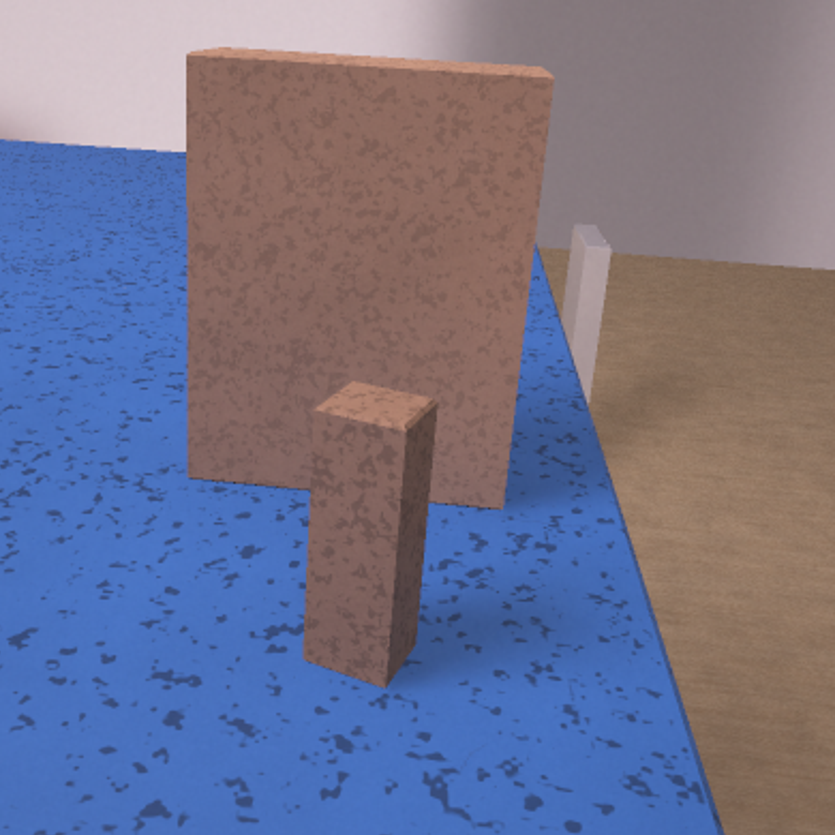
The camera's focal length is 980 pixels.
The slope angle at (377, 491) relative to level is 90°.
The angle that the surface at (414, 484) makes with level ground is 90°.
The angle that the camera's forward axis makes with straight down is 67°.
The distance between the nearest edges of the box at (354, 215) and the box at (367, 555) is 2.3 inches.
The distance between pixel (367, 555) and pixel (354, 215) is 3.6 inches.
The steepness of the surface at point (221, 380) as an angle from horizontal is 90°.
